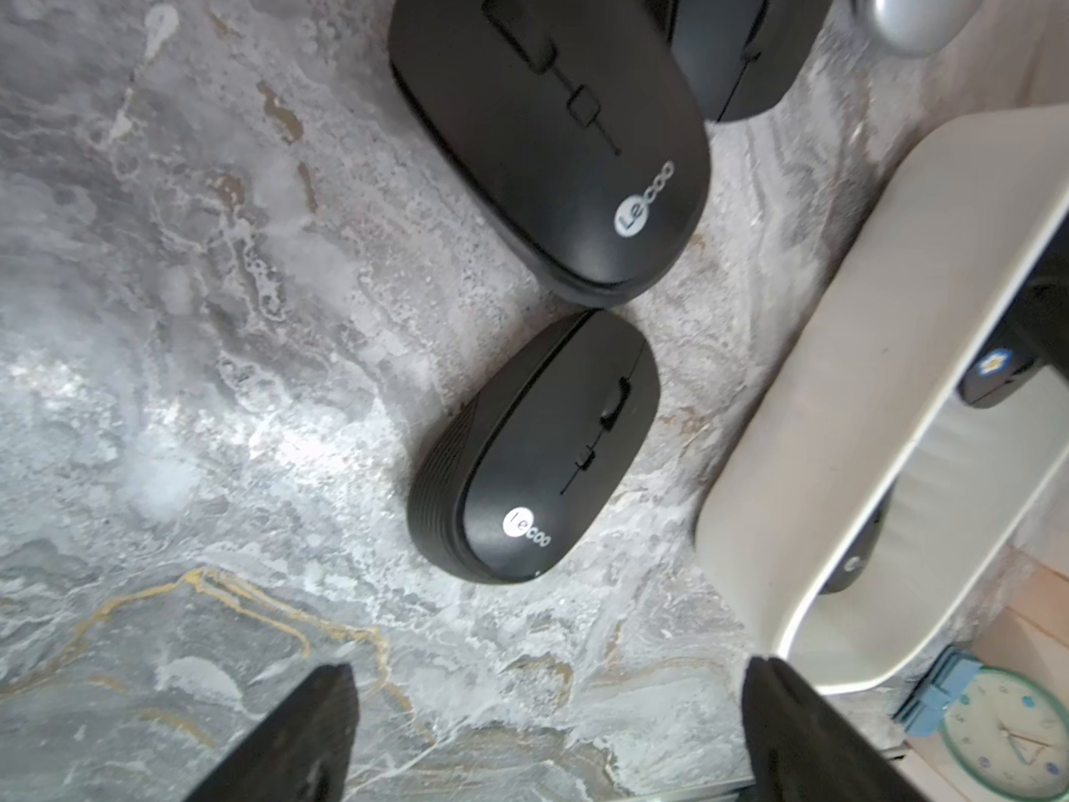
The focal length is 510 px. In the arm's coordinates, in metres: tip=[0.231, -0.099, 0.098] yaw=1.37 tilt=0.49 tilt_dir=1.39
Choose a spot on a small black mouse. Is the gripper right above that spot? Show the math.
Small black mouse: at (524, 466)
Spot straight below the gripper: (443, 488)
Gap right in the picture ≈ 0.022 m
Gap up in the picture ≈ 0.003 m
Picture right, in the arm's axes = (cos(yaw), sin(yaw)) = (cos(1.37), sin(1.37)) = (0.199, 0.980)
Picture up, in the arm's axes = (-sin(yaw), cos(yaw)) = (-0.980, 0.199)
Move = gap right × picture right + gap up × picture up = 0.022 × (0.199, 0.980) + 0.003 × (-0.980, 0.199) = (0.001, 0.022) m
Target = tip + move = (0.231, -0.099) + (0.001, 0.022) = (0.232, -0.077) m
Distance to move = √(0.001² + 0.022²) = 0.022 m
Lined up (within 0.02 m)? 0.022 ≥ 0.02, so no
